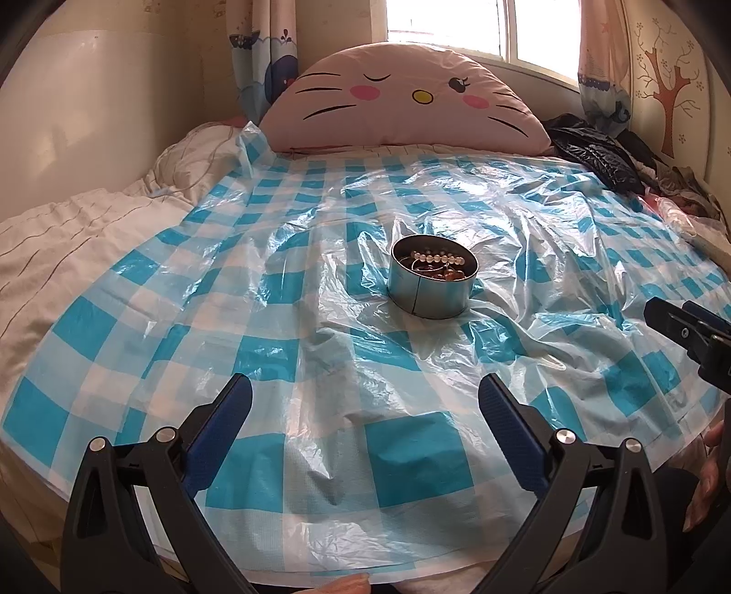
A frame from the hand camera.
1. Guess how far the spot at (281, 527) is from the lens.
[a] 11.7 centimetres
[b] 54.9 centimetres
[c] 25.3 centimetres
[a]
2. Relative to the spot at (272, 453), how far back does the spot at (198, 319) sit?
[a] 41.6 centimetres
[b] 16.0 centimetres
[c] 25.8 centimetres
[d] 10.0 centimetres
[d]
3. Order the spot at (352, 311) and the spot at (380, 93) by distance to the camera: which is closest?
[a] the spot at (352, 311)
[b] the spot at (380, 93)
[a]
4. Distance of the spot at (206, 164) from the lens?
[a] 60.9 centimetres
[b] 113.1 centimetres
[a]
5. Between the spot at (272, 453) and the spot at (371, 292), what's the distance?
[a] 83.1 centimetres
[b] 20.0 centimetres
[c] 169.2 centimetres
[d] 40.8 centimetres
[b]
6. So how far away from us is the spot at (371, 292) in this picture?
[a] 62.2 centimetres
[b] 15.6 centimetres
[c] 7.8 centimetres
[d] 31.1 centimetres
[d]
